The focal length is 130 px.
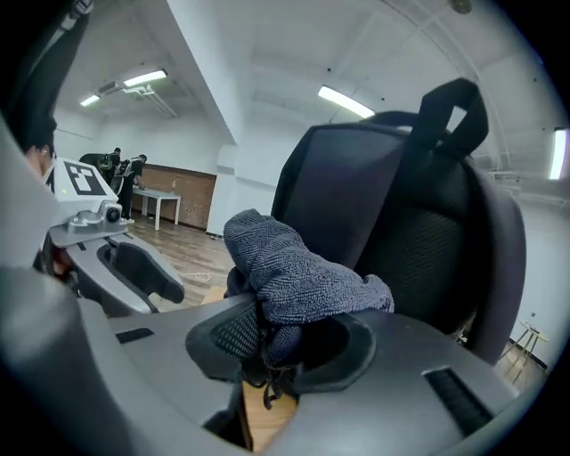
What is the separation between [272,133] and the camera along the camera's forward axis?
9.013 feet

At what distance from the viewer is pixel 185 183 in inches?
110.27

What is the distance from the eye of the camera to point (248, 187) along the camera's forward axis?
299.6 centimetres

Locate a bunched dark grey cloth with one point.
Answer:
(294,277)

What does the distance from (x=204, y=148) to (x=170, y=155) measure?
0.967 meters

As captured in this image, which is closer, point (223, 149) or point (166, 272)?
point (166, 272)

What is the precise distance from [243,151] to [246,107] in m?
0.959

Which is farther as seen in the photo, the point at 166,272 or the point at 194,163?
the point at 194,163

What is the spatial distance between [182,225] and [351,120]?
15.278 feet

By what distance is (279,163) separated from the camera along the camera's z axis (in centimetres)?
293.1

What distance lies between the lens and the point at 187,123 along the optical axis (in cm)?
245.6

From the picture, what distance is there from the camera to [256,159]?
2.841m

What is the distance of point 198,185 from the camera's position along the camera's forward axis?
2.857m

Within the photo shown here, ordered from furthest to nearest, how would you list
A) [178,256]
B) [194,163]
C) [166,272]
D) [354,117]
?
[194,163], [354,117], [178,256], [166,272]

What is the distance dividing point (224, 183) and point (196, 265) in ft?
6.228

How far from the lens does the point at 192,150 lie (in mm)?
2627

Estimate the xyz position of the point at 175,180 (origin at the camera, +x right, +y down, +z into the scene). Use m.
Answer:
(-2.666, -1.139, 2.736)

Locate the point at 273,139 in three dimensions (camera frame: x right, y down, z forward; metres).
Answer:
(-0.193, -1.999, 2.789)
